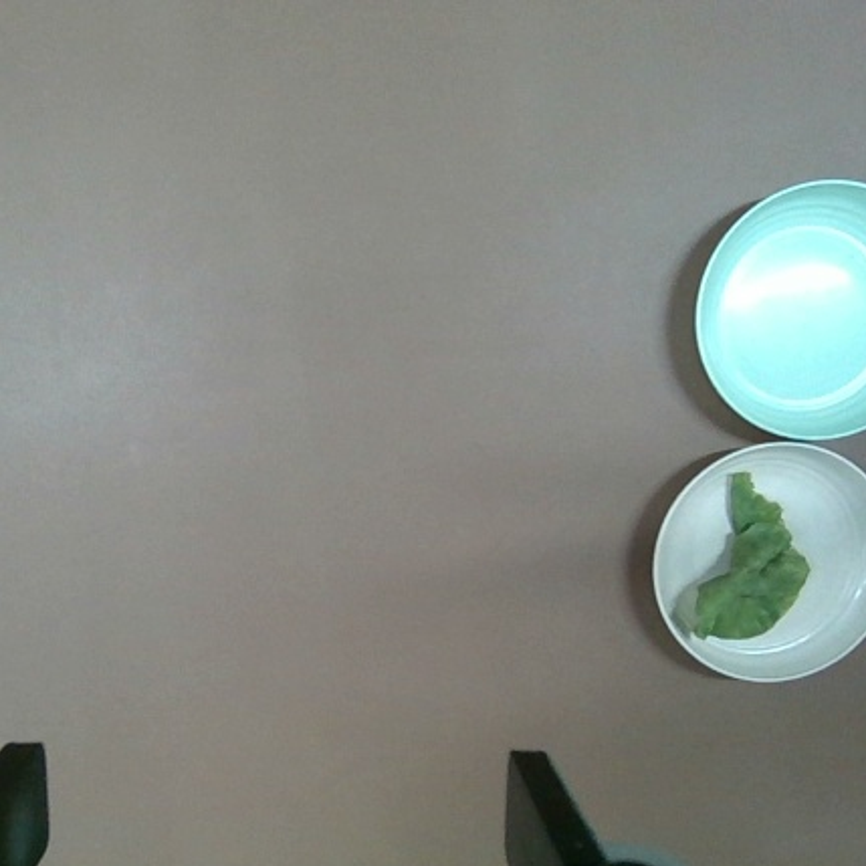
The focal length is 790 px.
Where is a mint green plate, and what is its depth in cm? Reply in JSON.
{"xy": [826, 301], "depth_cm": 62.0}
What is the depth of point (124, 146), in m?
0.614
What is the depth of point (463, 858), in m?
0.686
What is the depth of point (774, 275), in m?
0.618
